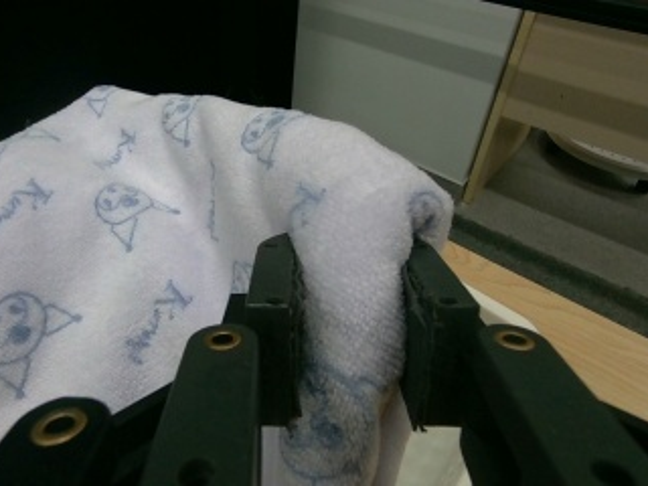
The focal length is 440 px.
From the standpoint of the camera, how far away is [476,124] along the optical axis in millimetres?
1302

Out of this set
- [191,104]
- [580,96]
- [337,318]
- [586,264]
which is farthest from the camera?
[586,264]

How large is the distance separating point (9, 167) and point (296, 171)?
9.9 centimetres

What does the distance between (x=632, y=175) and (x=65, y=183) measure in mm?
1817

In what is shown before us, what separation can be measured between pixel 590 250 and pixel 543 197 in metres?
0.259

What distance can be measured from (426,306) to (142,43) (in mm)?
1075

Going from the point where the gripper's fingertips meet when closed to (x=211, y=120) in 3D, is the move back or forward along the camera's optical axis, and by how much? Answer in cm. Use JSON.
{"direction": "forward", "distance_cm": 3.1}

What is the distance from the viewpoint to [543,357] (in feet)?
0.217

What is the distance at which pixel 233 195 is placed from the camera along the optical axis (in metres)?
0.128

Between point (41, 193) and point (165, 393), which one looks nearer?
point (165, 393)

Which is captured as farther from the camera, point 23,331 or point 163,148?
point 163,148

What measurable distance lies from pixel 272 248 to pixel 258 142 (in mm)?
43

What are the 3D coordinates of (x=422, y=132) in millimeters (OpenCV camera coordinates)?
(307, -347, 1400)

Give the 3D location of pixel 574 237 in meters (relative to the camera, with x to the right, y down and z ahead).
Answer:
(0.763, -0.015, 1.378)

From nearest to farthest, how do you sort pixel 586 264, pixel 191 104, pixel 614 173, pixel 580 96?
1. pixel 191 104
2. pixel 580 96
3. pixel 586 264
4. pixel 614 173

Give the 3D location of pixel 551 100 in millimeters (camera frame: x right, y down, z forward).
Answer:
(598, -376, 1181)

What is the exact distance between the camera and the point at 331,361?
8.6 cm

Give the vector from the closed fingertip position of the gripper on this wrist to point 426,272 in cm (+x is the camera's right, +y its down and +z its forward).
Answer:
(1.6, -0.1, -2.8)

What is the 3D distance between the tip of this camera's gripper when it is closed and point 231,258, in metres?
0.035

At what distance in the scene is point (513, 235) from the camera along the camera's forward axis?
54.00 inches

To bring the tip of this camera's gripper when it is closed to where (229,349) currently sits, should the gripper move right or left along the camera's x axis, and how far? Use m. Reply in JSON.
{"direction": "left", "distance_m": 0.018}

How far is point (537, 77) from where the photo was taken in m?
1.167

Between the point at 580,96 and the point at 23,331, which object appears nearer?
the point at 23,331

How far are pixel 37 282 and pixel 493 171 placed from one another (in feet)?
5.227

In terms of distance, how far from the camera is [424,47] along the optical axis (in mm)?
1243

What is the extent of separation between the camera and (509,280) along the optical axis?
16.39 inches

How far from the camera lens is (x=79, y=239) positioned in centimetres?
12.9
